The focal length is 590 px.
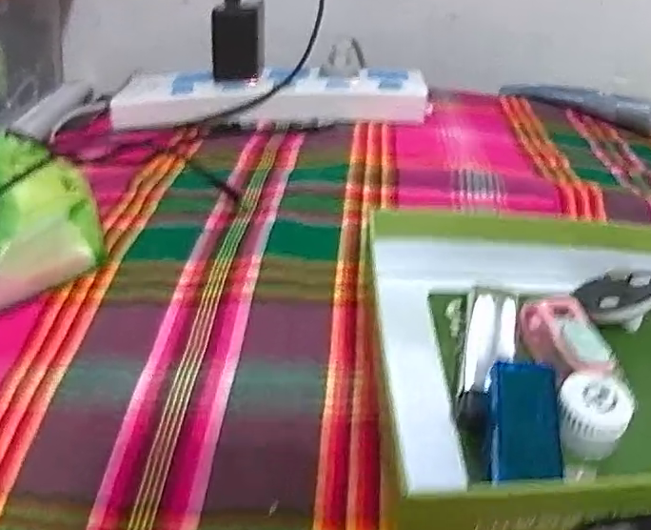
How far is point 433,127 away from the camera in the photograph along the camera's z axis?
45.2cm

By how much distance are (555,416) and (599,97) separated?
16.84 inches

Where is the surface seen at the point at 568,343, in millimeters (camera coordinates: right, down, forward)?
(89, 27, 201)

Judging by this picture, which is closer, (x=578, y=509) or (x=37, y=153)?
(x=578, y=509)

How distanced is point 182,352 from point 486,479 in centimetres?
13.1

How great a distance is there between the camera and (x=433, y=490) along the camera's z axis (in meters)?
0.134

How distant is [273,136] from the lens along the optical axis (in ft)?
1.406

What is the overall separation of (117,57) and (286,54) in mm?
202

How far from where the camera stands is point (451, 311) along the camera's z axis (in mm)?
249

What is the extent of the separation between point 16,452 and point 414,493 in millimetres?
152

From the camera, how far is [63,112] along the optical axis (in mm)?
567

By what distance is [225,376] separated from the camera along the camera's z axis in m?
0.221

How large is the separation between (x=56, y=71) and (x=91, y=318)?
497mm

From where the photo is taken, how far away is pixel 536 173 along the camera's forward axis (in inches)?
15.35

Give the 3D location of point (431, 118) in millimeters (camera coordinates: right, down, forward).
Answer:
(82, -122, 470)

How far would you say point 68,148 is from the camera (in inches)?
17.39

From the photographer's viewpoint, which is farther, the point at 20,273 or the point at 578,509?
the point at 20,273

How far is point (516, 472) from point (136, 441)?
0.130m

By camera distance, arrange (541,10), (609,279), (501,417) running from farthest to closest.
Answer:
(541,10) → (609,279) → (501,417)

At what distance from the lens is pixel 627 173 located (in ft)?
1.327

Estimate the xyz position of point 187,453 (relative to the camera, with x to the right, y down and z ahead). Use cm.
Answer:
(-4.9, 6.1, 19.0)

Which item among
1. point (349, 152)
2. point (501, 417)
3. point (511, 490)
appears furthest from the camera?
point (349, 152)

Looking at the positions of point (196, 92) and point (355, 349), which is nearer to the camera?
point (355, 349)
